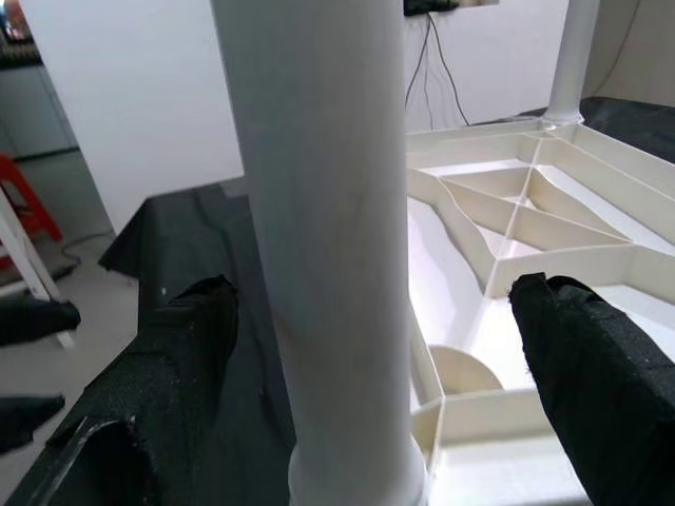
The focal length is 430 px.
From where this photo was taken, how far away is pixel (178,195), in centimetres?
From the lens, pixel (178,195) is about 52.2 centimetres away.

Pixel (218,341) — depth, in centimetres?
The z-distance from the camera to pixel (218,341) is 8.7 centimetres.

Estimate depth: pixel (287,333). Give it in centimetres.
Relative to the camera, pixel (287,333) sits at a depth of 10.4 centimetres.

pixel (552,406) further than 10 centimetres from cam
No

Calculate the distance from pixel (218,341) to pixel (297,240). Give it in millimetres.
Straight-line distance, pixel (218,341) to pixel (297,240): 27 millimetres.

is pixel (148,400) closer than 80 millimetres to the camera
Yes

